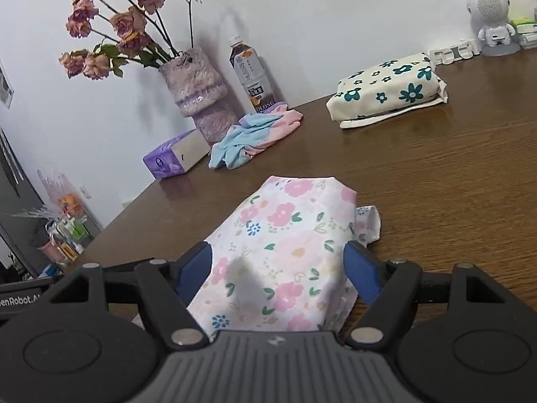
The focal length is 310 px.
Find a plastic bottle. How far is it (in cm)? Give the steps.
Location: (245, 62)
Edge pixels: (238, 79), (262, 67)
Apparent span = sqrt((262 - 238)^2 + (79 - 67)^2) = 27 px
True span: about 6.0 cm
Depth = focal length * true span / apparent span = 310 * 6.0 / 27 = 68.9 cm
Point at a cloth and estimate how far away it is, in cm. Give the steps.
Location: (257, 132)
Edge pixels: (209, 163), (289, 110)
Apparent span = sqrt((289 - 209)^2 + (163 - 110)^2) = 96 px
True span: about 18.7 cm
Depth = focal length * true span / apparent span = 310 * 18.7 / 96 = 60.4 cm
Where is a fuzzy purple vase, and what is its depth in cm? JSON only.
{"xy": [197, 87], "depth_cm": 69.9}
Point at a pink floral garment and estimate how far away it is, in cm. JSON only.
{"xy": [277, 275], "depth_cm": 16.7}
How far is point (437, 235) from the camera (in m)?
0.197
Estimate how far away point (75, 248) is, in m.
1.622
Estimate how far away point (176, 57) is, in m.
0.671
